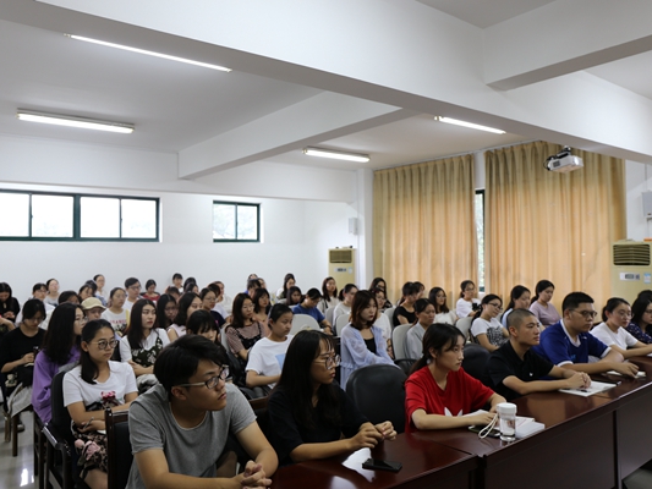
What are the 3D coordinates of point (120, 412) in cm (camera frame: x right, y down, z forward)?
(-85, 70, 206)

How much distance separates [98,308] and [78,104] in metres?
2.11

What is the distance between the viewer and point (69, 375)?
8.74ft

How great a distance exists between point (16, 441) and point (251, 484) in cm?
321

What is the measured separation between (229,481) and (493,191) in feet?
22.6

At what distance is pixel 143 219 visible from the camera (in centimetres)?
942

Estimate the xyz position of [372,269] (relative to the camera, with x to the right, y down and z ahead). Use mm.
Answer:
(867, 469, 9406)

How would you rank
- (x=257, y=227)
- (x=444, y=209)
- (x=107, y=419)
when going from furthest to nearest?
(x=257, y=227) → (x=444, y=209) → (x=107, y=419)

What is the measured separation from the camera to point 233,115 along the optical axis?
5524 millimetres

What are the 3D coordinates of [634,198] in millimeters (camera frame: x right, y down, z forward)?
(3613, -538, 5965)

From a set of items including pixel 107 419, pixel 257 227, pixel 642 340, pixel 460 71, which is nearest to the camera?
pixel 107 419

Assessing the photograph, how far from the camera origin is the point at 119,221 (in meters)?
9.14

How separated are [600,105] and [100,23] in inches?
173

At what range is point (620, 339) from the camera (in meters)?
3.99

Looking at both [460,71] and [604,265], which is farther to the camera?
[604,265]

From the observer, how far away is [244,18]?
256 cm

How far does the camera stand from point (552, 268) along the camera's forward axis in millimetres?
7041

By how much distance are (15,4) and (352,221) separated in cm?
762

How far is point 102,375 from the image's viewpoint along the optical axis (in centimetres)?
278

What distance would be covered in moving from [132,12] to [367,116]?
2346 mm

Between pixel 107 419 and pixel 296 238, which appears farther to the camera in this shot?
pixel 296 238

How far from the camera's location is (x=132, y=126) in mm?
5889

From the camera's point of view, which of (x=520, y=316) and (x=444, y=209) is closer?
(x=520, y=316)
